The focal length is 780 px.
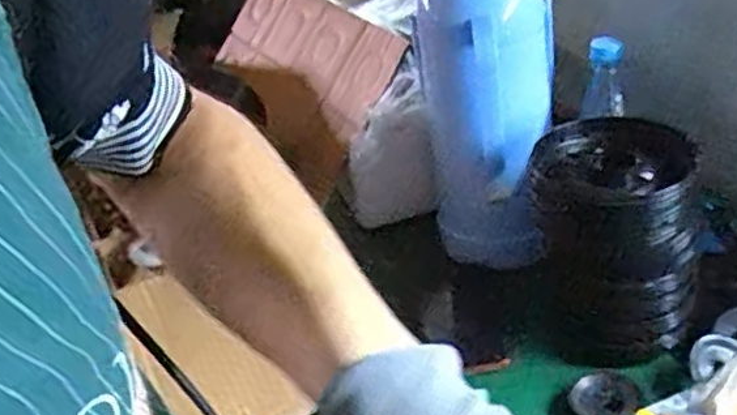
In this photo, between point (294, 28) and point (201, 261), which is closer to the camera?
point (201, 261)

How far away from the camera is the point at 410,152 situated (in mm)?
873

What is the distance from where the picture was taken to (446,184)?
0.854 m

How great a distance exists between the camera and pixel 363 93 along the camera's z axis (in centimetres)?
88.5

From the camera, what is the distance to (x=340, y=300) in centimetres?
31.0

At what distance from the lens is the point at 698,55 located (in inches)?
32.92

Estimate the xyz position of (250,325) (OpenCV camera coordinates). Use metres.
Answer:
(-0.049, 0.050, 0.338)

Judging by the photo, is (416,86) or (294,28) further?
(294,28)

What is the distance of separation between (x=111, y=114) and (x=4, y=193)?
0.113 m

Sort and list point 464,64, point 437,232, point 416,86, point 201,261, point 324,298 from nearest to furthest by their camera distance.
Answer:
point 324,298
point 201,261
point 464,64
point 416,86
point 437,232

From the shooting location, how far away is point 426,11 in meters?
0.759

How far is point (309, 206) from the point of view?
14.25 inches

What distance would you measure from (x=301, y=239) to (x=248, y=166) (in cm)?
5.2

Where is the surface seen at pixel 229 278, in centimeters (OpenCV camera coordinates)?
(-5.8, 3.0, 33.8)

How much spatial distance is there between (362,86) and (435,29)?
161 millimetres

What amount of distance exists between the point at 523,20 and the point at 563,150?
0.443 feet

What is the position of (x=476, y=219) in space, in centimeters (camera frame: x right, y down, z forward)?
(11.9, 1.4, 85.0)

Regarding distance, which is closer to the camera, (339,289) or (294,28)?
(339,289)

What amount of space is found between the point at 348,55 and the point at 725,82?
1.426 ft

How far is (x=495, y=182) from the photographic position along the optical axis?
2.597 feet

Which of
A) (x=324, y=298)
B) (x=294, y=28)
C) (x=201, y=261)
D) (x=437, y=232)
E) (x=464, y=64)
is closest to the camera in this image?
(x=324, y=298)

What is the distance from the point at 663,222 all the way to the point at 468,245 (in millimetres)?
299

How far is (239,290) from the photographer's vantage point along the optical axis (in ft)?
1.097
